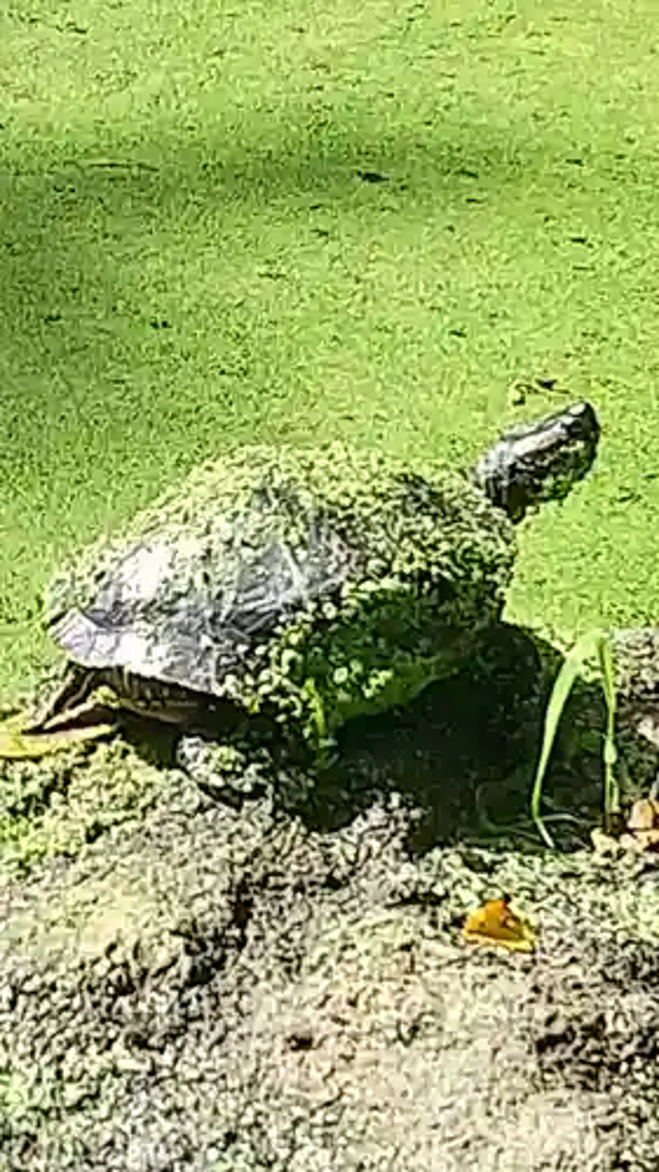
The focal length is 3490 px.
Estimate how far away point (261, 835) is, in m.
1.52
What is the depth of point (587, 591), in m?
1.80
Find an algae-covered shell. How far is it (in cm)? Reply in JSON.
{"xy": [291, 584], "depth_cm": 152.1}
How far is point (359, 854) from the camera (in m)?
1.52
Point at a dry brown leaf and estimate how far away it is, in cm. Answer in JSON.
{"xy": [498, 927], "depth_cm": 147.3}
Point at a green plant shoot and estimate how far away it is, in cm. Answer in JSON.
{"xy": [554, 713], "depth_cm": 149.1}
